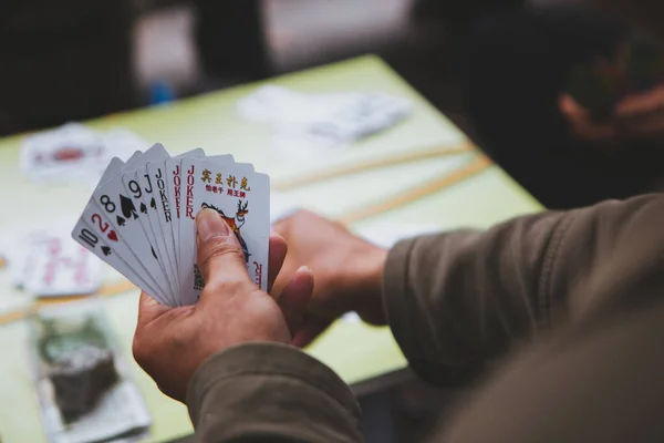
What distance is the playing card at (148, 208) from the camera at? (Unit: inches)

32.9 inches

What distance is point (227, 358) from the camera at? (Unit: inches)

28.1 inches

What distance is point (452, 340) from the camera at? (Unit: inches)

36.4 inches

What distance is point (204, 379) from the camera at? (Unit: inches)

28.1 inches

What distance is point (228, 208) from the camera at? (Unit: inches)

32.9 inches

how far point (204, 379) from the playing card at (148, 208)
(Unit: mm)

159 millimetres

